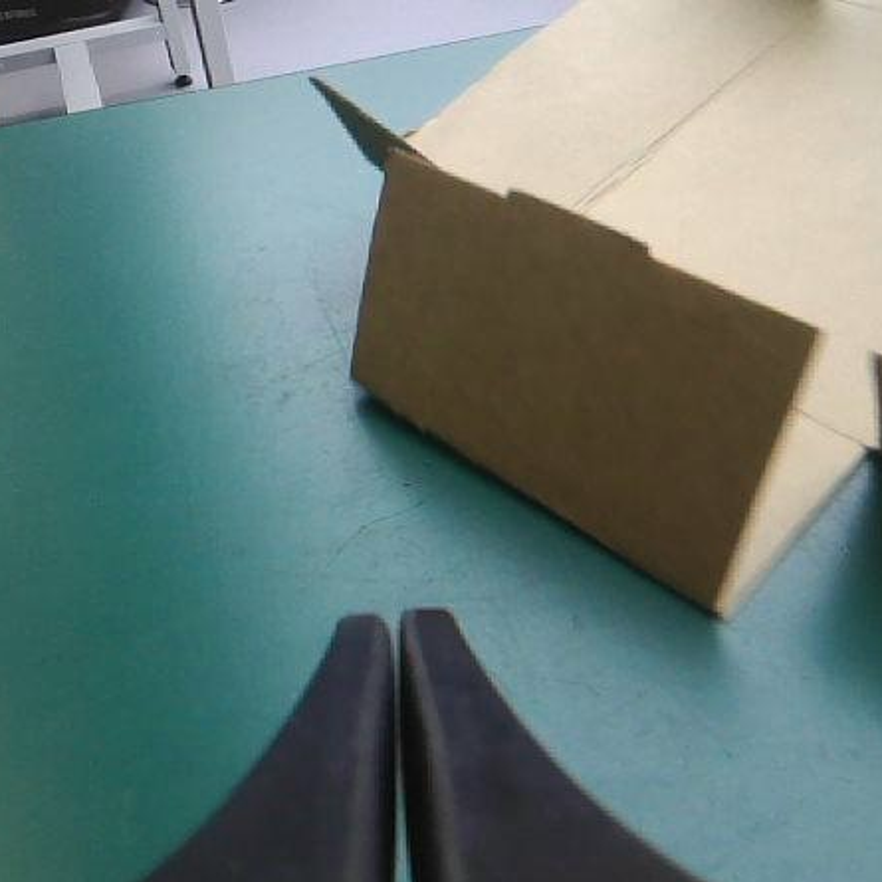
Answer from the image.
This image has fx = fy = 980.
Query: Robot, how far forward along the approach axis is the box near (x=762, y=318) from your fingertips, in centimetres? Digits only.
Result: 18.0
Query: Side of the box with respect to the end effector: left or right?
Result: right
